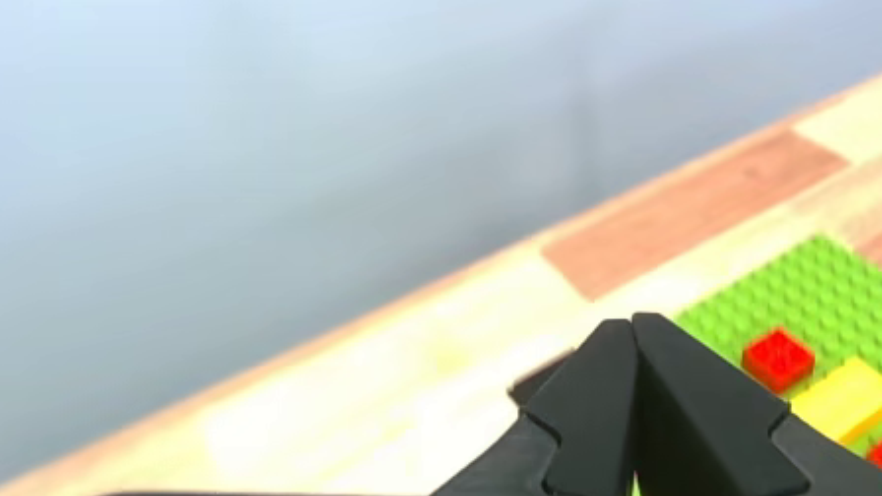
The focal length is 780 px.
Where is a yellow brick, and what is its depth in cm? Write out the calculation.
Position in the image: (853, 396)
Edge pixels: (828, 376), (865, 429)
Apparent size = √((865 - 828)² + (429 - 376)²) = 65 px
Actual size ≈ 3.7 cm
Depth = focal length · actual size / apparent size = 780 · 3.7 / 65 = 44.4 cm
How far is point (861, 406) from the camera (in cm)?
44.1
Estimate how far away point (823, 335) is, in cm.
51.4
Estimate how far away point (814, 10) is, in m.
1.457
